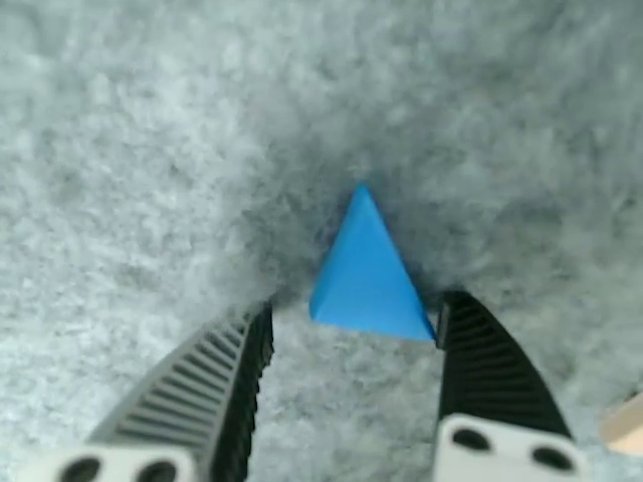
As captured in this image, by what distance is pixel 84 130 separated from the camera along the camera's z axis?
3.97 inches

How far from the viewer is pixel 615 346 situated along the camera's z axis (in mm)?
127

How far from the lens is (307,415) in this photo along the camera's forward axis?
0.150m

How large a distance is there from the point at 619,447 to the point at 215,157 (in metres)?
0.150

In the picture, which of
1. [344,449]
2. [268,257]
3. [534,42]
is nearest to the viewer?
[534,42]

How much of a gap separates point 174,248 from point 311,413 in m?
0.072

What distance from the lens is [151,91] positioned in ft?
0.314

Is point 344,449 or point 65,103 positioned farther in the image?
point 344,449

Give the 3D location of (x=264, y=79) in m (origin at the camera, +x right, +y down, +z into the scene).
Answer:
(-0.009, -0.032, 0.094)

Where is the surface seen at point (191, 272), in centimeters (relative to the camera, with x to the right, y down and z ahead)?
(-3.2, 1.0, 12.1)

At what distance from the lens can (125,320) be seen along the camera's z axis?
0.428 ft

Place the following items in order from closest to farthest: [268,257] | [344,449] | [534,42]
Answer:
[534,42] < [268,257] < [344,449]

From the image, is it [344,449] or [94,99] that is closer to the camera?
[94,99]

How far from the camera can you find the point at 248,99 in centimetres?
9.6

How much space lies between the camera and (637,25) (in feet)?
0.287

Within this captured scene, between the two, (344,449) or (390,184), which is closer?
(390,184)

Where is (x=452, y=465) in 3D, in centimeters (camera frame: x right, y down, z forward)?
(2.1, 3.4, 6.8)

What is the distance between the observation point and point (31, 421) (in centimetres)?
15.8

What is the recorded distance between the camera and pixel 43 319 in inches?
5.20

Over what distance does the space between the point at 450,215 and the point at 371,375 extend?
0.058 m

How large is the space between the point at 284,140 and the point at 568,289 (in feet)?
0.268

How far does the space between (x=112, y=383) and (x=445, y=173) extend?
0.119m

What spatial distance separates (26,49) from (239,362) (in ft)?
0.251
